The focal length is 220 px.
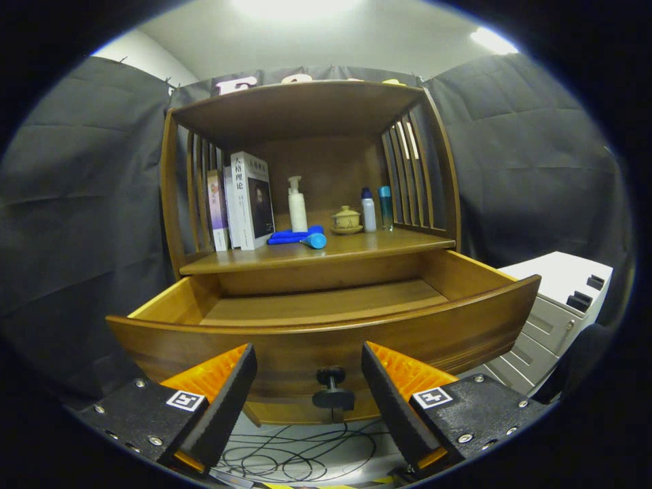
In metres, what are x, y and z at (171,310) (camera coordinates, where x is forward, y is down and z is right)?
(0.269, 0.117, -0.237)

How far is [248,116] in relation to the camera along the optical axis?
1.383 feet

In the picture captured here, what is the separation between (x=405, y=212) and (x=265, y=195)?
399 millimetres

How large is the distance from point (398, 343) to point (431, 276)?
0.33 meters

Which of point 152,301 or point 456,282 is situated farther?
point 456,282

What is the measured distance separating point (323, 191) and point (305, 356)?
61.6cm

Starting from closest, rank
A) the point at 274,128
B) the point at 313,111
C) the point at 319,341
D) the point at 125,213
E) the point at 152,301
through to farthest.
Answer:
the point at 319,341 → the point at 152,301 → the point at 313,111 → the point at 274,128 → the point at 125,213

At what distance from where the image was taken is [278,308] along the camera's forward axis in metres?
0.41

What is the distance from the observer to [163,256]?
817 mm

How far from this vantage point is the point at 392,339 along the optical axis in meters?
0.16

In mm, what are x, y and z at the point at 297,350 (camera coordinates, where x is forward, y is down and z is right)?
(156, 95, -21)

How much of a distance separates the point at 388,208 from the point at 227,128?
51.1 cm

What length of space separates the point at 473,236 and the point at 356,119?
3.147ft

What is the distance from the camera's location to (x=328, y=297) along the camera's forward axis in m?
0.46

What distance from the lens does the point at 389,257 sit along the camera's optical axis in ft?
1.61

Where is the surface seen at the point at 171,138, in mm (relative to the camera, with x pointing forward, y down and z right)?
(312, -248, -296)

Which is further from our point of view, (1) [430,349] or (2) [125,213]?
(2) [125,213]

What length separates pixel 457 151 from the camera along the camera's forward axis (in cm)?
97.3

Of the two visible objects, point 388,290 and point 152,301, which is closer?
point 152,301

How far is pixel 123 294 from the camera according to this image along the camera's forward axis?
1.987ft

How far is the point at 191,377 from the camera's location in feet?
0.27

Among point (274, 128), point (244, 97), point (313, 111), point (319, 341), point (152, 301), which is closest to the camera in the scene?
point (319, 341)

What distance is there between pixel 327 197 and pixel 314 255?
38.3cm
